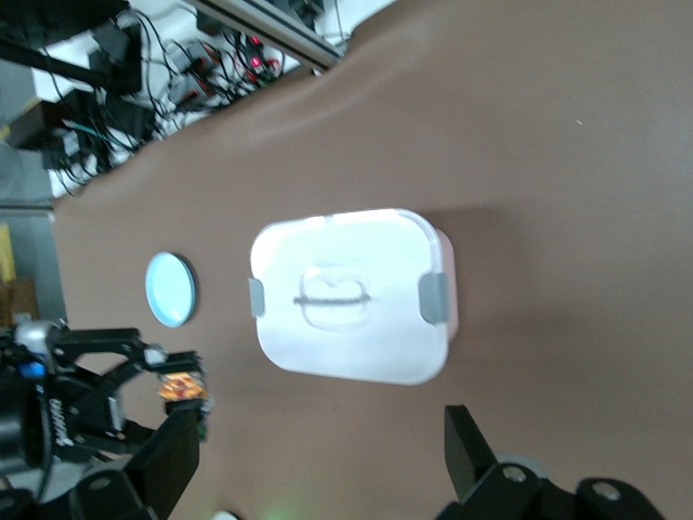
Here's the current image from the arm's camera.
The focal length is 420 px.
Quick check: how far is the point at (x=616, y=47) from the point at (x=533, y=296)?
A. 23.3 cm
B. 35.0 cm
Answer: B
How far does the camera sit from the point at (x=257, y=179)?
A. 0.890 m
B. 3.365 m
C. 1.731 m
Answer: A
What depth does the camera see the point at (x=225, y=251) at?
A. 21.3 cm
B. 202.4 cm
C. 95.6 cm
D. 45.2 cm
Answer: C
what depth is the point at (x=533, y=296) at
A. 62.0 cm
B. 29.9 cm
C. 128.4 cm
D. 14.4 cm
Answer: A
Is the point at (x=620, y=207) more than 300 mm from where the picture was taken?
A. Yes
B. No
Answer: A
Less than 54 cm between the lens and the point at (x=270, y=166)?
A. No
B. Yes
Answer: A
